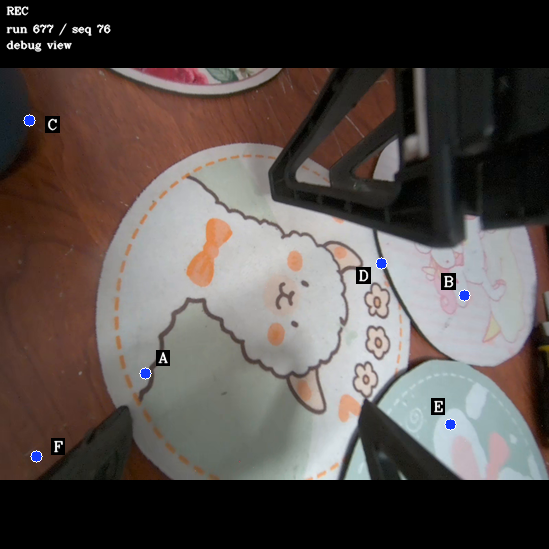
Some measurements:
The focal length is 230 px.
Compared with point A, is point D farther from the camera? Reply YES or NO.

YES

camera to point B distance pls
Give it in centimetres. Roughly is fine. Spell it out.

Nineteen centimetres

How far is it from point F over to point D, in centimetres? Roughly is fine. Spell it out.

Nineteen centimetres

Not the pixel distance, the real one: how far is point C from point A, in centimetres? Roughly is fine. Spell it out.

Twelve centimetres

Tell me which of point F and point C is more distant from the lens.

Point C

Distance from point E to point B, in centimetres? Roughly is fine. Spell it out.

Eight centimetres

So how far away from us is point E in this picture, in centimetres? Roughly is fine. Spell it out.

Sixteen centimetres

